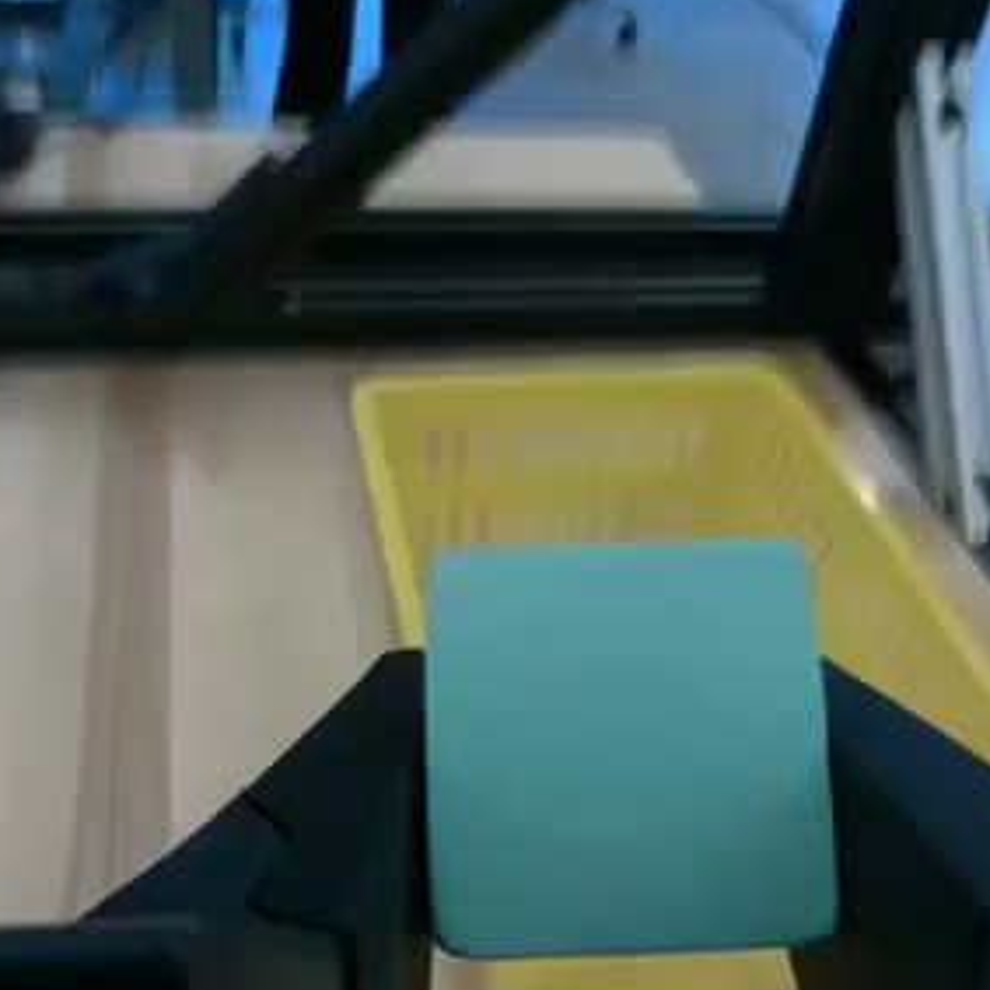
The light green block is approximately 2.9 cm in width.
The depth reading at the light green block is 8.5 cm.
